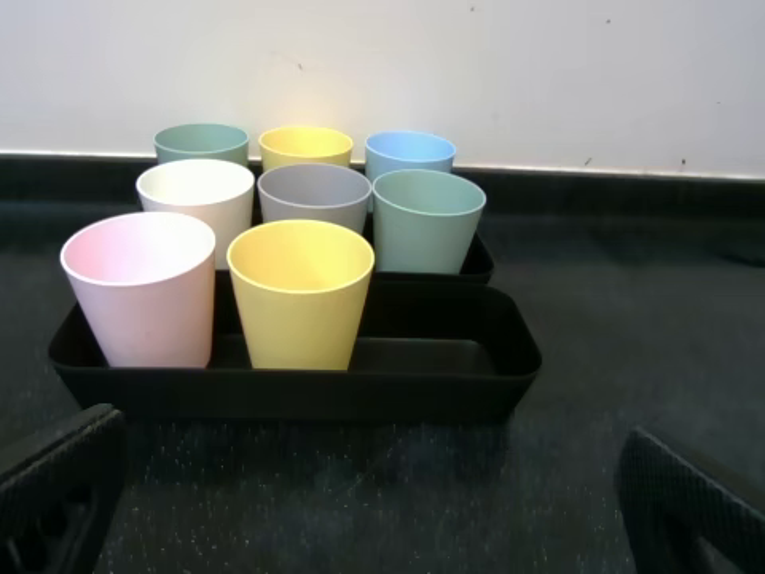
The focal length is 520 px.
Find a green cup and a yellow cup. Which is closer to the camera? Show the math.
Green cup: pixel (429, 190), depth ≈ 37.7 cm
Yellow cup: pixel (302, 262), depth ≈ 29.3 cm
Comparison: 29.3 < 37.7
Closer: yellow cup
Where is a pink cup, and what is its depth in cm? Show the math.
Pixel: (139, 257)
Edge pixels: (135, 366), (138, 213)
Apparent size = sqrt((138 - 135)^2 + (366 - 213)^2) = 153 px
True size ≈ 8.8 cm
Distance = focal length * true size / apparent size = 520 * 8.8 / 153 = 29.9 cm
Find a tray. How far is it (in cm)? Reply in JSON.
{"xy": [447, 357], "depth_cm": 33.8}
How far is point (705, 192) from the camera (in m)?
0.52
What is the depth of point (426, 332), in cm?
34.9
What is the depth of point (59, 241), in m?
0.43
